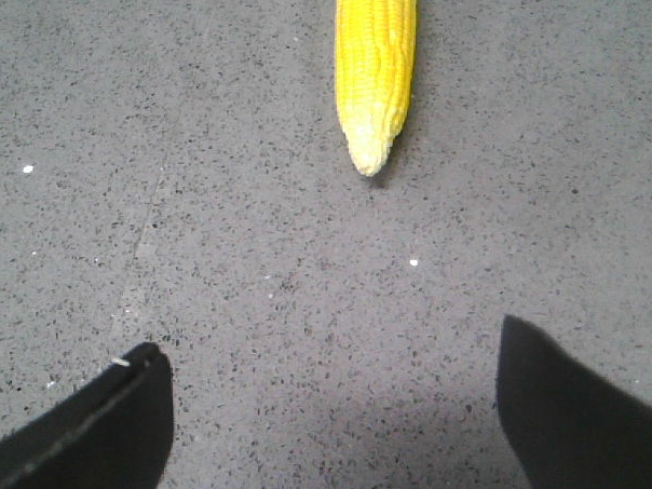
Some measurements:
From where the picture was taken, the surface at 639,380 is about 24.7 centimeters away.
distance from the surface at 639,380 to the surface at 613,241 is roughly 7.3 centimeters
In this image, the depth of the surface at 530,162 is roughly 30.7 centimeters.
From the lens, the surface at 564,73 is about 34.0 centimeters away.
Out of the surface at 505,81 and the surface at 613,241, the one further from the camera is the surface at 505,81.
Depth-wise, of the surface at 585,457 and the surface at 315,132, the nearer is the surface at 585,457.
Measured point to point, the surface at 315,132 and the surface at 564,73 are 16.4 centimeters apart.
